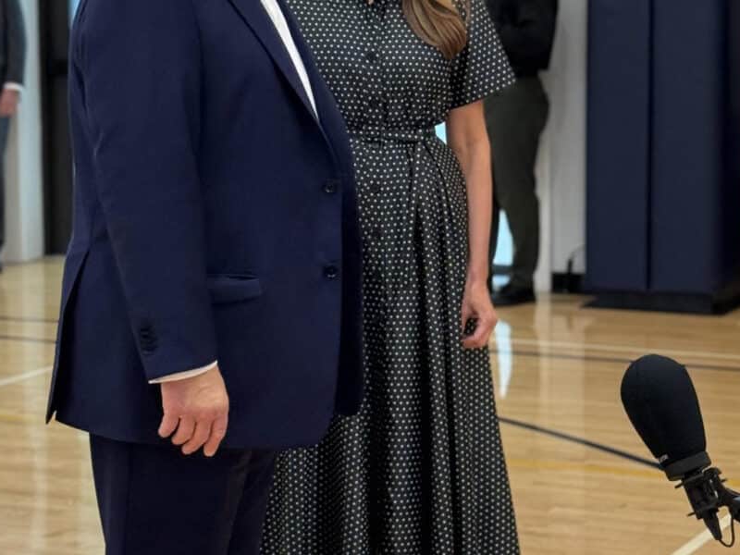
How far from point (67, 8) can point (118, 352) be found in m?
7.82

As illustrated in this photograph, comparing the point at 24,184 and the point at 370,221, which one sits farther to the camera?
the point at 24,184

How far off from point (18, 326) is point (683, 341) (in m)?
2.79

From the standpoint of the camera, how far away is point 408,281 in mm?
2866

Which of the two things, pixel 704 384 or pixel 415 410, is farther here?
pixel 704 384

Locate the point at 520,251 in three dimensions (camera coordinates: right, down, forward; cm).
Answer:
(69, -12, 750)

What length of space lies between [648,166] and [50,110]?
3857 millimetres

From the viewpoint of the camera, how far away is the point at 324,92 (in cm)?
203

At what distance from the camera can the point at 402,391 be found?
2.86m

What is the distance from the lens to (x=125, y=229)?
1.83 meters

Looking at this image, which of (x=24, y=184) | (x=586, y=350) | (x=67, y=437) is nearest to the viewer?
(x=67, y=437)

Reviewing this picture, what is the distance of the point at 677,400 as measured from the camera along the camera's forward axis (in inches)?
62.1

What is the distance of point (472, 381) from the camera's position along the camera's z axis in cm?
294

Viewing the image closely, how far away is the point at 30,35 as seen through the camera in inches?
365

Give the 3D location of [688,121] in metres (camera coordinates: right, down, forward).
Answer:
(1.37, -0.67, 7.03)

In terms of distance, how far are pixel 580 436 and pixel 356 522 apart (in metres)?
2.12

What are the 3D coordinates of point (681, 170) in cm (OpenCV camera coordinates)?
(135, -46, 707)

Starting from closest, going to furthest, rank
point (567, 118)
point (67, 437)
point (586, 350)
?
point (67, 437) → point (586, 350) → point (567, 118)

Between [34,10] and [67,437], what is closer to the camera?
[67,437]

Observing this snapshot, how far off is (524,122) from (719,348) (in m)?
1.64

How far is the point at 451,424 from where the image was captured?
291 cm

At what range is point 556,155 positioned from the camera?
25.5 ft

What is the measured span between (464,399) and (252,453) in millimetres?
923
